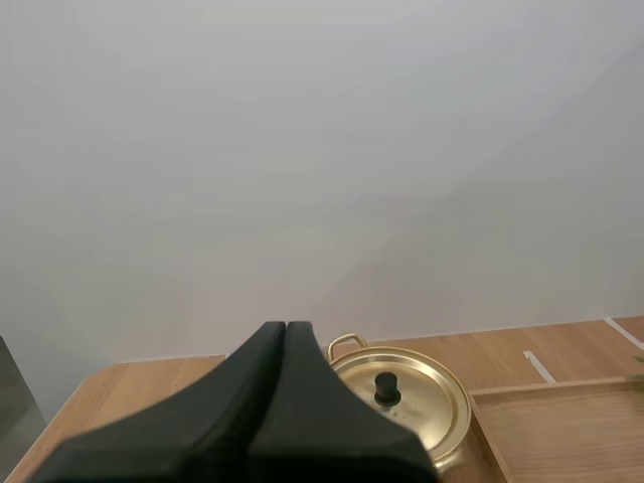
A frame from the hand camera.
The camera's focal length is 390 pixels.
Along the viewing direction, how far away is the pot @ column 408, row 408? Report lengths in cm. 39.8 centimeters
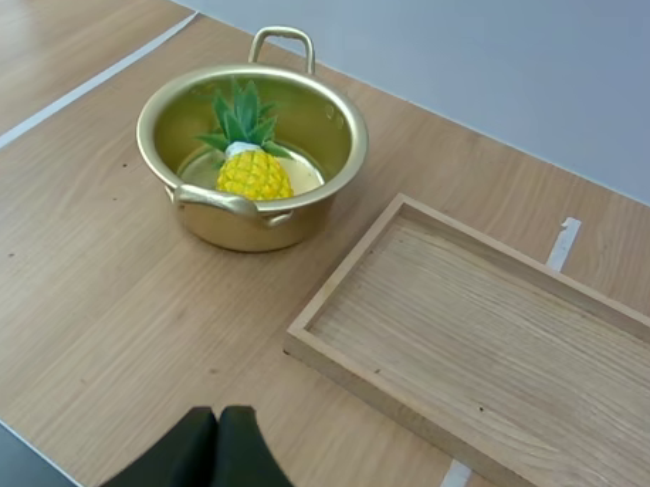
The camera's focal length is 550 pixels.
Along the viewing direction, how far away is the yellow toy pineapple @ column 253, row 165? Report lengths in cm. 39.6 centimeters
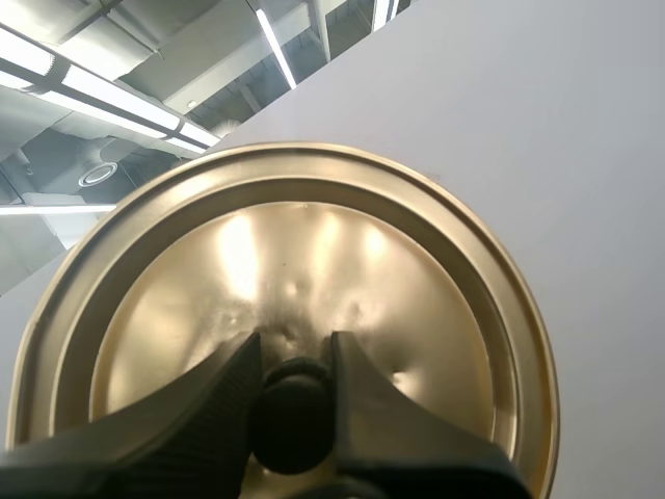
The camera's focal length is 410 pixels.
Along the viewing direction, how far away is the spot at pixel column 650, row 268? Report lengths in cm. 37.2 centimeters
